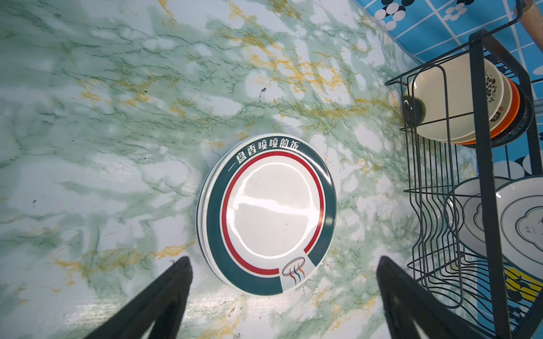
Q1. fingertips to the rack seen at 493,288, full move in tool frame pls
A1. 283 mm right / 172 mm down / 89 mm forward

